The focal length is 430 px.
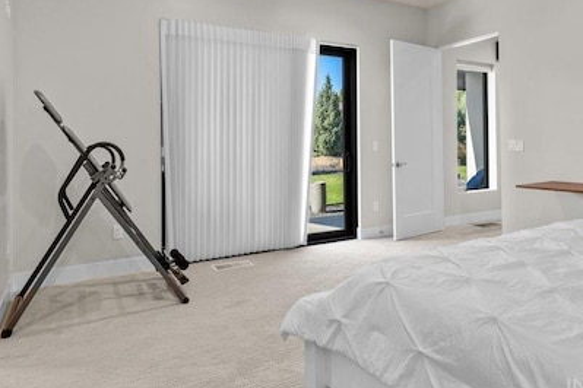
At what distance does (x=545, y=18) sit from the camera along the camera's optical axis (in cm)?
420

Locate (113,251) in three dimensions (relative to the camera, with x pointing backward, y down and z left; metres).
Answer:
(-3.82, 0.50, 1.58)

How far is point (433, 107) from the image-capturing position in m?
5.54

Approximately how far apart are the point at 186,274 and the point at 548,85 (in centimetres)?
394

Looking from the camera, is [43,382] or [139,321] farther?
[139,321]

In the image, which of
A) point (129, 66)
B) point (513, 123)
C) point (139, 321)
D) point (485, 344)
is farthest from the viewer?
point (513, 123)

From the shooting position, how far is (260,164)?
441 cm

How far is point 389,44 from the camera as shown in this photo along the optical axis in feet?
17.3

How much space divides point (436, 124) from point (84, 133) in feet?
13.8

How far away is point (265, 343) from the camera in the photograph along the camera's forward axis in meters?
2.55

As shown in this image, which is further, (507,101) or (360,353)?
(507,101)

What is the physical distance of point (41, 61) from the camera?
3.35 m

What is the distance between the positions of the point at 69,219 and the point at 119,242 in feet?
3.36

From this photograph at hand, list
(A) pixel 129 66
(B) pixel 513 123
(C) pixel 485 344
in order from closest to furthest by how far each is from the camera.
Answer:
1. (C) pixel 485 344
2. (A) pixel 129 66
3. (B) pixel 513 123

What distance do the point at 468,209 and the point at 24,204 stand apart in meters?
5.50

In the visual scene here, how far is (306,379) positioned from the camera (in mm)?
1806

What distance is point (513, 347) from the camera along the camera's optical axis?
1083 millimetres

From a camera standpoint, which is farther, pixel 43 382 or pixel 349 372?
pixel 43 382

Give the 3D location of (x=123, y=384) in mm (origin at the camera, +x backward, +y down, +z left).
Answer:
(-2117, 901, 805)

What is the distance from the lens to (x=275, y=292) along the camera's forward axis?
11.2ft

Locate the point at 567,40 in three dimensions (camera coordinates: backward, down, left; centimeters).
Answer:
(-405, -148, -263)

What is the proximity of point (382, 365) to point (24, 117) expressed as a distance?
3.31 m

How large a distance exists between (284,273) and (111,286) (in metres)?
1.44
